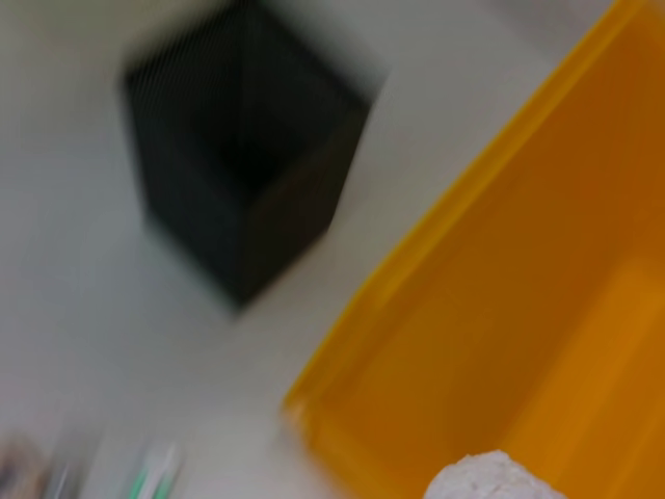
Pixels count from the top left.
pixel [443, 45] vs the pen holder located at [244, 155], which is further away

Pixel [443, 45] is further away.

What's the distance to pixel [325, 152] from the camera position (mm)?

260 mm from the camera.

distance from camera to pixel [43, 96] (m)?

0.360 m.

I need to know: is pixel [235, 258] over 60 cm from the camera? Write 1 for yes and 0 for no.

0

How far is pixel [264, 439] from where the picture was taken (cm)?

The camera is 30.4 cm from pixel [264, 439].

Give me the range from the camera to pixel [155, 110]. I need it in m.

Roughly 0.257 m.

